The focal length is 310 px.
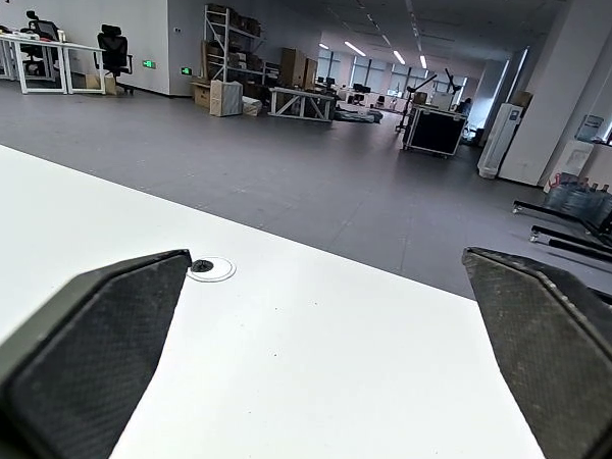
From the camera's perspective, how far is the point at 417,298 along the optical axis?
16.45 inches

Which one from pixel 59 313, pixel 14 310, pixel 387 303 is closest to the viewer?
pixel 59 313

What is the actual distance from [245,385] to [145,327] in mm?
219

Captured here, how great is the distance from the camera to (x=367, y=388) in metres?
0.281

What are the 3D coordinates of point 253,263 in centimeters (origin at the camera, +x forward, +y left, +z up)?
(43.6, 7.3, -4.8)

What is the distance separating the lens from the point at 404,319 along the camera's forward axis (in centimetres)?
37.4

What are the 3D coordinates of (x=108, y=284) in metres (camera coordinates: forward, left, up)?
(0.067, 0.041, -0.012)

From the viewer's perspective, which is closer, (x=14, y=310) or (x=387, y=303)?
(x=14, y=310)

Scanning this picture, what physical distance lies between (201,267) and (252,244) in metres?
0.096

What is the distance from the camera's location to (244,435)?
0.230 meters

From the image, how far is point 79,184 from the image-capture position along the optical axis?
57.3cm

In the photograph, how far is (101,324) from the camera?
0.210 ft

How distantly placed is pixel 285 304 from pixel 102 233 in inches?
11.08

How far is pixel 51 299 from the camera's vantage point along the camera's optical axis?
63 mm

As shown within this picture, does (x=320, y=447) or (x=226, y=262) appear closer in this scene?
(x=320, y=447)

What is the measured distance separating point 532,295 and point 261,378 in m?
0.254

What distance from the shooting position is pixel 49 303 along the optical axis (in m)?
0.062

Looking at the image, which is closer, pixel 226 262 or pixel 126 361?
pixel 126 361

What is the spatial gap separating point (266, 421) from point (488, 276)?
0.224m

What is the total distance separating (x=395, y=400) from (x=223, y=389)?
0.152 m

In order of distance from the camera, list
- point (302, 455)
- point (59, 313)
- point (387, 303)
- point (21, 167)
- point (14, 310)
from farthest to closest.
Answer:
1. point (21, 167)
2. point (387, 303)
3. point (14, 310)
4. point (302, 455)
5. point (59, 313)

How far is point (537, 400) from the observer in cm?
6.4

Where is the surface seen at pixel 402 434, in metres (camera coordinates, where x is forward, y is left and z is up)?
(0.247, -0.079, -0.169)
